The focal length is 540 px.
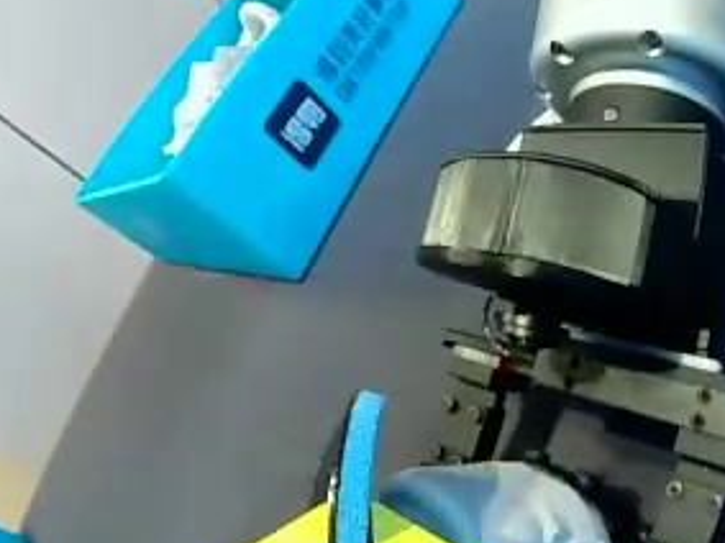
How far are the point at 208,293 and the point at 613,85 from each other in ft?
1.439

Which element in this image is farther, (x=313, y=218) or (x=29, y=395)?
(x=29, y=395)

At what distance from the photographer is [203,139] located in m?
0.360

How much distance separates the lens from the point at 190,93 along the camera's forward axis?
577 millimetres

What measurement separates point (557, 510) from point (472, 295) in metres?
0.189

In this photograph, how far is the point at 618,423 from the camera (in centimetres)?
21.4

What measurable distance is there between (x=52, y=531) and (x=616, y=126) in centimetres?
62.9

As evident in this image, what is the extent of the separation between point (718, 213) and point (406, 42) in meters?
0.407

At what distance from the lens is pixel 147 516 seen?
389mm

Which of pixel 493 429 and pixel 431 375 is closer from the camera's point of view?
pixel 493 429

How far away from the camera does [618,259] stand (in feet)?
0.350

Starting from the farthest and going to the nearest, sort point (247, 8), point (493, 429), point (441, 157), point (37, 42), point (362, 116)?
point (37, 42)
point (247, 8)
point (362, 116)
point (441, 157)
point (493, 429)

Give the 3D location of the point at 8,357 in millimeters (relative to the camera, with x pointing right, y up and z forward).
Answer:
(-979, -226, 1258)

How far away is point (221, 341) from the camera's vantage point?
456 millimetres

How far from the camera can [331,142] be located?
0.434 m

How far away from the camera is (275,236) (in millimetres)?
408

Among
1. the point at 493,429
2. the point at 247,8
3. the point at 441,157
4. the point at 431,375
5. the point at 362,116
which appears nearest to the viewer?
the point at 493,429

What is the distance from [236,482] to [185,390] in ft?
0.433

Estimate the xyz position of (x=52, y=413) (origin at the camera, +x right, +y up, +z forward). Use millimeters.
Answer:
(-900, -403, 1350)

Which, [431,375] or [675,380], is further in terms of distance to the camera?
[431,375]

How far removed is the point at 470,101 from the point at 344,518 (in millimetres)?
382

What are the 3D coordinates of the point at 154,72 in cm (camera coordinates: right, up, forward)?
(-65.7, 64.1, 156.1)

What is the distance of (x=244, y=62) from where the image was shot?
1.236ft
